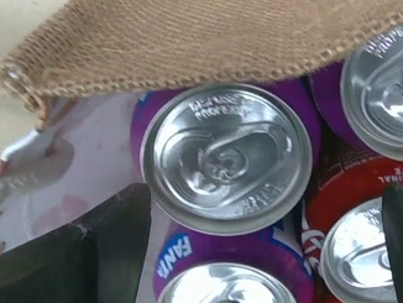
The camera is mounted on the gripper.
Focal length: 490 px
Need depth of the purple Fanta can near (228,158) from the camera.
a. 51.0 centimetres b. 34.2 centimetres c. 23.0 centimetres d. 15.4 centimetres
d.

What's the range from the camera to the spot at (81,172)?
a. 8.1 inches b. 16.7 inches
a.

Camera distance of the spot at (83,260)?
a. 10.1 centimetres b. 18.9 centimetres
a.

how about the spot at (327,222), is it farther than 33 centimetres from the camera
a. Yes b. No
b.

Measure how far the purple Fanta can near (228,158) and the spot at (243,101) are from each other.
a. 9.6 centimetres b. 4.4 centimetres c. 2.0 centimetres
c.

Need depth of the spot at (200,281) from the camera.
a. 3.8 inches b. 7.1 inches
b.

